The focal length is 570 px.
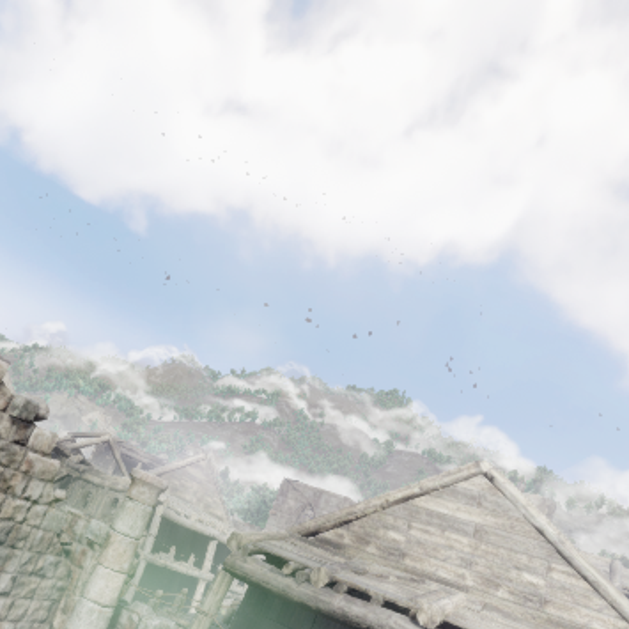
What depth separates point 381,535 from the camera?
45.1 feet

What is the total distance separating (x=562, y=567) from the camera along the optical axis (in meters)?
12.1

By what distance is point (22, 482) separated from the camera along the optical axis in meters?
8.72

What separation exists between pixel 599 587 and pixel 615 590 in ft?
0.89

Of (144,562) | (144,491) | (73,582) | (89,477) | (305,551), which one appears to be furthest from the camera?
(89,477)

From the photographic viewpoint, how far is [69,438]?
38.8 meters

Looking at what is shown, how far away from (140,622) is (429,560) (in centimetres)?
688

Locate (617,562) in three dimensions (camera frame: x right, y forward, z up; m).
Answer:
(15.20, 30.25, -12.96)

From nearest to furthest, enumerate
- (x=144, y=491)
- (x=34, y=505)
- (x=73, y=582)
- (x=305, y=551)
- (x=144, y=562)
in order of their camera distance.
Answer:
(x=144, y=491) → (x=34, y=505) → (x=73, y=582) → (x=305, y=551) → (x=144, y=562)

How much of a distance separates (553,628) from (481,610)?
1.35 meters

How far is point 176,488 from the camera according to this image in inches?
1159

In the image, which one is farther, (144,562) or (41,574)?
(144,562)

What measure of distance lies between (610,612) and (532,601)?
1341mm

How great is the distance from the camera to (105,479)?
92.2ft

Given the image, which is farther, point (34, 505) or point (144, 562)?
point (144, 562)

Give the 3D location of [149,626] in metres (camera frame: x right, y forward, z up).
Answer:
(-2.97, 9.25, -5.68)

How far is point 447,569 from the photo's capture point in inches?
505

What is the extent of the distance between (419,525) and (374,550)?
1.24 meters

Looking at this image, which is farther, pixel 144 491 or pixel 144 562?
pixel 144 562

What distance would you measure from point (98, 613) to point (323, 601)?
17.2ft

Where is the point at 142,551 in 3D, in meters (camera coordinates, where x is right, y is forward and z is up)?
(-7.94, 24.07, -11.07)

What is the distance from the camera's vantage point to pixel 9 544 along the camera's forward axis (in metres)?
8.58

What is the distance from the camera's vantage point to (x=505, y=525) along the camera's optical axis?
12894mm
